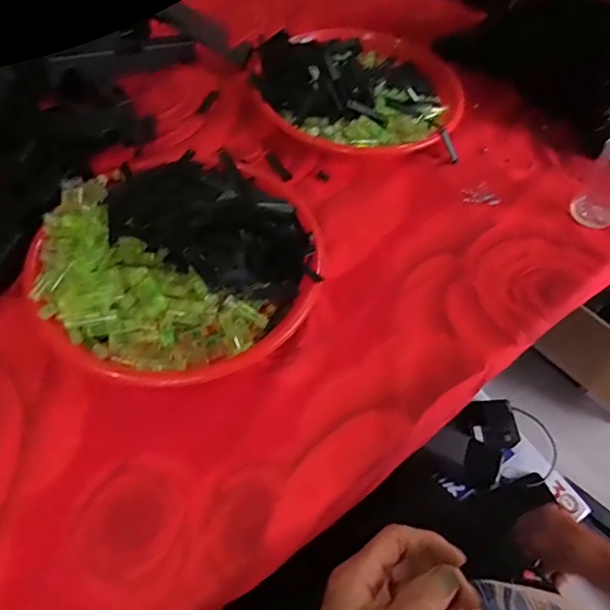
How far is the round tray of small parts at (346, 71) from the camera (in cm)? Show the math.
Edges: (252, 81), (464, 101)
Actual size ≈ 25.7 cm
Size in pixels = √((464 − 252)² + (101 − 81)²) = 213 px
Focal length ≈ 490 px
Depth = focal length × actual size / size in pixels = 490 × 25.7 / 213 = 59.1 cm
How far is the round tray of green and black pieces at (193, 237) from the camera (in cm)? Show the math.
Edges: (23, 279), (322, 279)
Actual size ≈ 26.5 cm
Size in pixels = 322 − 23 = 299 px
Depth = focal length × actual size / size in pixels = 490 × 26.5 / 299 = 43.4 cm
